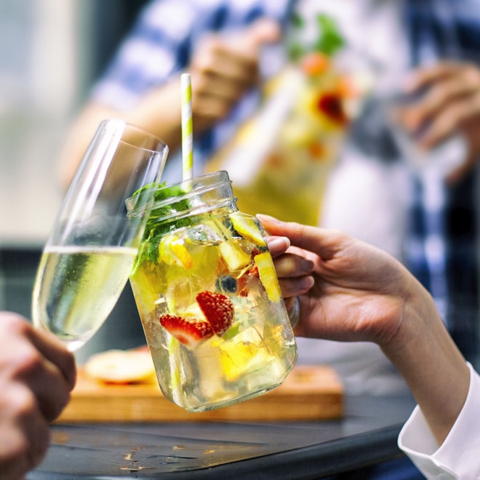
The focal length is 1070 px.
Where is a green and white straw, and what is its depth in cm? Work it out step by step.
Position in the image: (187, 125)
Endpoints: (185, 73), (188, 179)
Span in pixels = √((188 − 185)² + (179 − 73)²) = 106 px
Physical span ≈ 6.4 cm
Depth = focal length × physical span ÷ span in pixels = 1070 × 6.4 ÷ 106 = 64.6 cm
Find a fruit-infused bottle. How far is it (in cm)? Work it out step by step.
Position in the image: (210, 297)
Endpoints: (186, 182), (232, 403)
Span in pixels = √((232 − 186)² + (403 − 182)²) = 226 px
Physical span ≈ 13.0 cm
Depth = focal length × physical span ÷ span in pixels = 1070 × 13.0 ÷ 226 = 61.5 cm
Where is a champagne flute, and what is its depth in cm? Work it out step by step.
Position in the image: (97, 232)
Endpoints: (60, 337), (134, 126)
Span in pixels = √((134 − 60)² + (337 − 126)²) = 224 px
Physical span ≈ 11.7 cm
Depth = focal length × physical span ÷ span in pixels = 1070 × 11.7 ÷ 224 = 55.9 cm
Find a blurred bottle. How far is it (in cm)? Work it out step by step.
Position in the image: (296, 128)
Endpoints: (257, 212), (339, 32)
Span in pixels = √((339 − 257)² + (212 − 32)²) = 198 px
Physical span ≈ 18.3 cm
Depth = focal length × physical span ÷ span in pixels = 1070 × 18.3 ÷ 198 = 98.9 cm
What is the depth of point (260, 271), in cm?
62.3
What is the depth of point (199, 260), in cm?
60.9
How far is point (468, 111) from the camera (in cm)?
120.3
